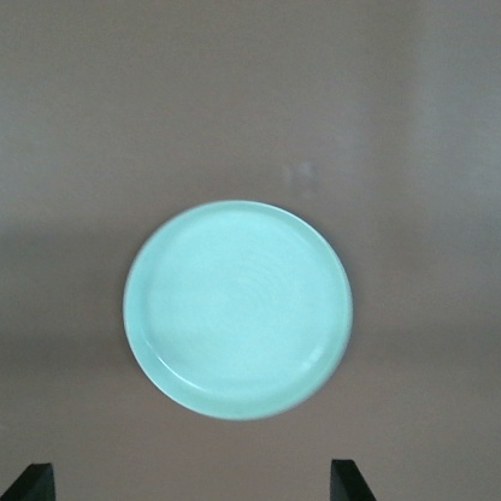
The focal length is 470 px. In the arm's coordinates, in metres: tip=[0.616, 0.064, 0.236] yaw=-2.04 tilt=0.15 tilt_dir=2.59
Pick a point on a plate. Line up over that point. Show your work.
Plate: pixel (237, 294)
Where the gripper would land: (214, 302)
Error right in the image: about 0.020 m
Error up in the image: about 0.007 m
Image right, in the arm's axes = (cos(yaw), sin(yaw)) = (cos(-2.04), sin(-2.04)) = (-0.452, -0.892)
Image up, in the arm's axes = (-sin(yaw), cos(yaw)) = (0.892, -0.452)
Move = error right * image right + error up * image up = 0.020 * (-0.452, -0.892) + 0.007 * (0.892, -0.452) = (-0.003, -0.021) m
Target = tip + move = (0.616, 0.064) + (-0.003, -0.021) = (0.613, 0.043) m
Length of the move = sqrt((-0.003)^2 + (-0.021)^2) = 0.021 m
Already lined up (within 0.02 m)? 0.021 >= 0.02, so no
